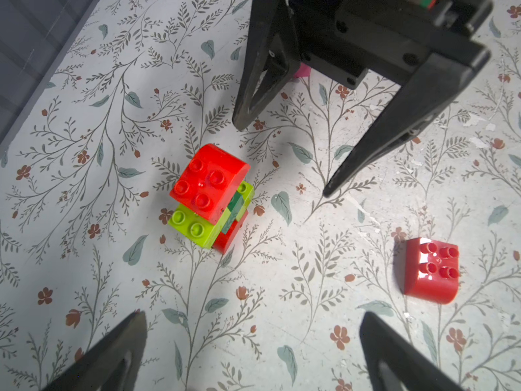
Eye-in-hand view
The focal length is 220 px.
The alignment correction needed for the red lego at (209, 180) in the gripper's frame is 2.5 centimetres left and 3.4 centimetres up.
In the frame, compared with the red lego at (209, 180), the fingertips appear lower.
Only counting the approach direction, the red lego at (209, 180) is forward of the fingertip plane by 6.6 centimetres.
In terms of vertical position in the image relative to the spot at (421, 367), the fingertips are further up.
